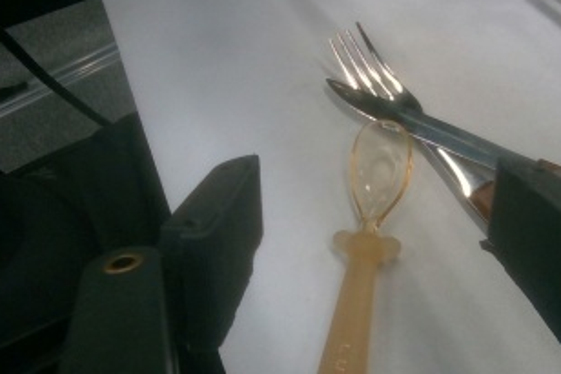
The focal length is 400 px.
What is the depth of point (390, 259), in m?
0.163
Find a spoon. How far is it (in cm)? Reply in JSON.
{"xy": [381, 152], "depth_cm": 18.9}
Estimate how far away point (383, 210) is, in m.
0.170
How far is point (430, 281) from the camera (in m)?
0.157
